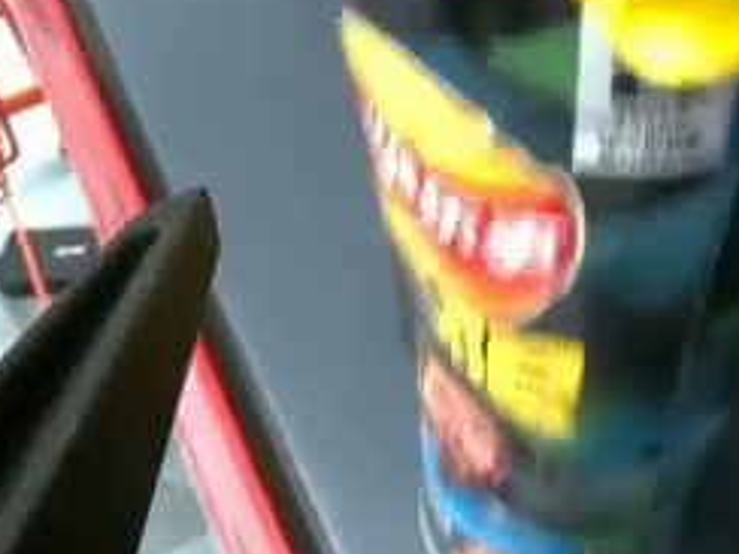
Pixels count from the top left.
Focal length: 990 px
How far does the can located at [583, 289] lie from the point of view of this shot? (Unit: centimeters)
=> It's about 12.2 centimeters away.
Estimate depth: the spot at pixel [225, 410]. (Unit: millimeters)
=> I'd say 303 millimeters.
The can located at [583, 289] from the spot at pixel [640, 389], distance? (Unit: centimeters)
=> Roughly 2.8 centimeters in a straight line.
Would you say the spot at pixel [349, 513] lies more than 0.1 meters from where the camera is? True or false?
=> True.
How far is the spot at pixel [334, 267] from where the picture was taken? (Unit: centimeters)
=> 32.3 centimeters from the camera.
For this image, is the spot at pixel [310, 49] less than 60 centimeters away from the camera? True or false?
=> True.
